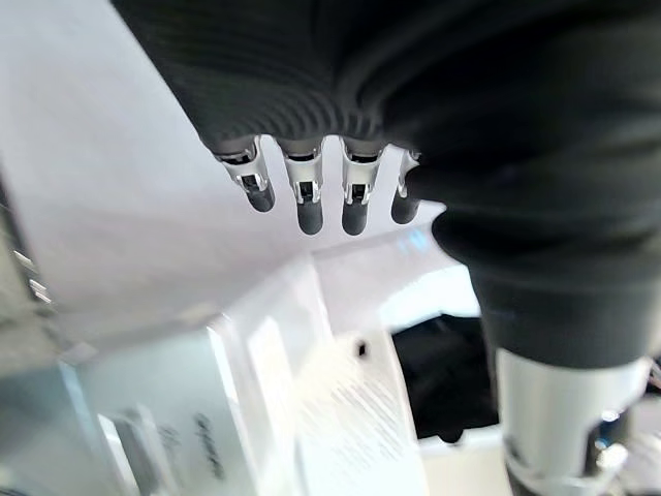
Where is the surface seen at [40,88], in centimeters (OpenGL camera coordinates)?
(-67.9, 40.8, -73.3)

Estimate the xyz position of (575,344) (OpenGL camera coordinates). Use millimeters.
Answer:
(56, -18, -77)

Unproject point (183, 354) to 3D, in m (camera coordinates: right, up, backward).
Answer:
(-0.141, -0.080, -0.296)

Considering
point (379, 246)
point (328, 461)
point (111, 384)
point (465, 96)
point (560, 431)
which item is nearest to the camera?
point (465, 96)

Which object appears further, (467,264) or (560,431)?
(560,431)

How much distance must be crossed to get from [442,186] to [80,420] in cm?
41.0

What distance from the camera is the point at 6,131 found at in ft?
2.474

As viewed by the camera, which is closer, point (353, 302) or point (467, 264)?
point (467, 264)

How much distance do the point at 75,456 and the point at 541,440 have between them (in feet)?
1.387

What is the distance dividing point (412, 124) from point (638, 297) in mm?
57

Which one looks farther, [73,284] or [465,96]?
[73,284]

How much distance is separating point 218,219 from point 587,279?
797 mm

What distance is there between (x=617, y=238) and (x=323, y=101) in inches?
2.45

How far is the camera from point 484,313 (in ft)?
0.289

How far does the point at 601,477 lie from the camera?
0.148 meters

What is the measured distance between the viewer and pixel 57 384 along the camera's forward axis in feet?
1.027

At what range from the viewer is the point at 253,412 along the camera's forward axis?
30.9cm

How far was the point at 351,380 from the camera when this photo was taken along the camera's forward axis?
40.6 cm

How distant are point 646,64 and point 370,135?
0.048m

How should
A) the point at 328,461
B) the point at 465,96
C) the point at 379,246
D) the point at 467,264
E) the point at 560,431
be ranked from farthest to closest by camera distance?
the point at 379,246
the point at 328,461
the point at 560,431
the point at 467,264
the point at 465,96

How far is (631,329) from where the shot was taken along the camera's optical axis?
71mm

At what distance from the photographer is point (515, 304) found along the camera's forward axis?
0.258 feet

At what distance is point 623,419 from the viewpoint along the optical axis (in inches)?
6.44
